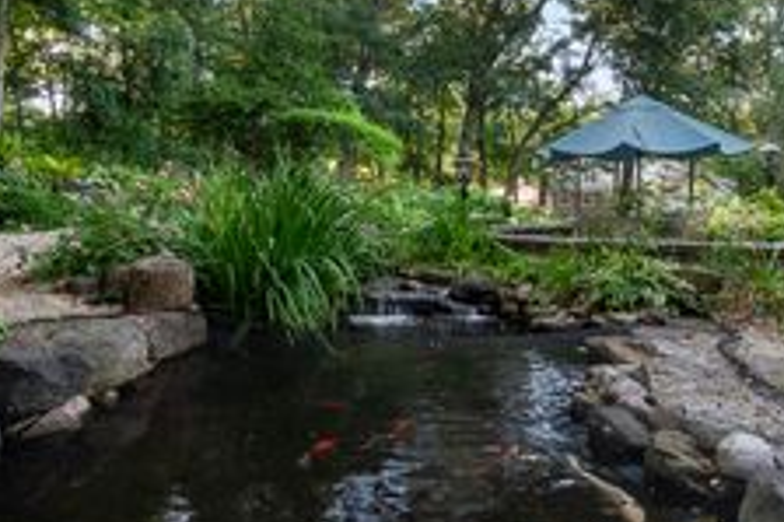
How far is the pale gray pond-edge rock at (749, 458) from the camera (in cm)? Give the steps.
Edges: (714, 456), (776, 455)
Real size ≈ 25.5 cm
Size in the image = √((776 − 714)² + (456 − 455)²) = 62 px
Focal length ≈ 790 px
Distance = focal length × real size ÷ size in the image = 790 × 25.5 ÷ 62 = 324.9 cm
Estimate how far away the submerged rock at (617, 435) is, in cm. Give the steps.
Edges: (587, 431), (649, 431)
Real size ≈ 30.3 cm
Size in the image = 649 − 587 = 62 px
Distance = focal length × real size ÷ size in the image = 790 × 30.3 ÷ 62 = 386.1 cm
